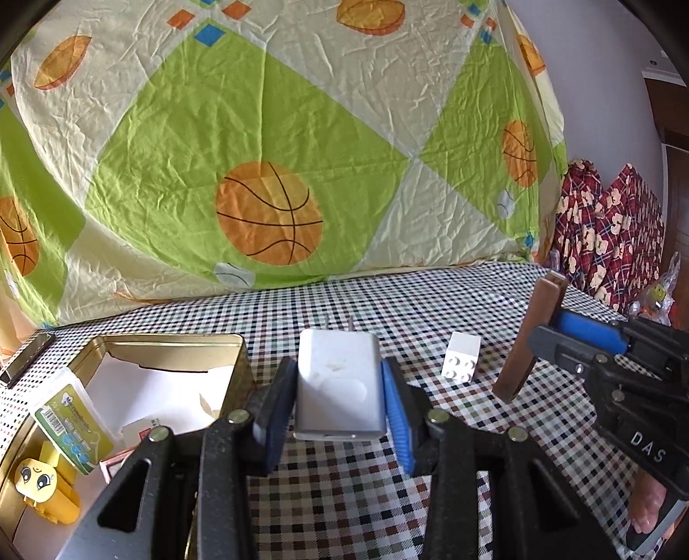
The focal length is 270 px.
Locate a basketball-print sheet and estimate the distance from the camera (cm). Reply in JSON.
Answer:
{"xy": [265, 147], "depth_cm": 33.7}

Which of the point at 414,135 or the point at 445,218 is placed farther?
the point at 445,218

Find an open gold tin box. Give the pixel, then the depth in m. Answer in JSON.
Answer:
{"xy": [169, 343], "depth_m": 0.224}

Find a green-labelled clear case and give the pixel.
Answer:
(73, 420)

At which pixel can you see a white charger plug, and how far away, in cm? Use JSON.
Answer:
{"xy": [339, 382], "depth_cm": 10.4}

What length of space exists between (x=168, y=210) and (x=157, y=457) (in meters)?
0.367

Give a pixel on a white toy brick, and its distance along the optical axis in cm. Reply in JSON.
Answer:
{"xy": [461, 357], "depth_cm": 22.6}

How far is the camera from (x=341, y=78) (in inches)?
13.08

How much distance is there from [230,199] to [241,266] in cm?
10.5

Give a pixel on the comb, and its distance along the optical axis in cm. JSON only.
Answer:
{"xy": [530, 338], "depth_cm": 12.4}

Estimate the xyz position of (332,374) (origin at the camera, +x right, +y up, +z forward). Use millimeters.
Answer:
(-5, -38, 106)

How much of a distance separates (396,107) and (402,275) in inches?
11.69

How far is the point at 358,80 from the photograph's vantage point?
340 mm

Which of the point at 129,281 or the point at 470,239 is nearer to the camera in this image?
the point at 129,281

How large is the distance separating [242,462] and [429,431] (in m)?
0.056

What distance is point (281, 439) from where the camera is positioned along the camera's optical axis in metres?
0.078

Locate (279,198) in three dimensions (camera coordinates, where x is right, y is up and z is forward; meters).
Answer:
(-0.092, 0.117, 0.369)

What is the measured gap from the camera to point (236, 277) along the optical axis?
0.406m

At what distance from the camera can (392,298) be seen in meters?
0.405

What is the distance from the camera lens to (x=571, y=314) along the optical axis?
0.123 metres

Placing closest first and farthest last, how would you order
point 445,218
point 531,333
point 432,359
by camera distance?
point 531,333 → point 432,359 → point 445,218

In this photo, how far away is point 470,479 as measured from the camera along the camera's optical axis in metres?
0.048

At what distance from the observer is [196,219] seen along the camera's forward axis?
0.339 meters
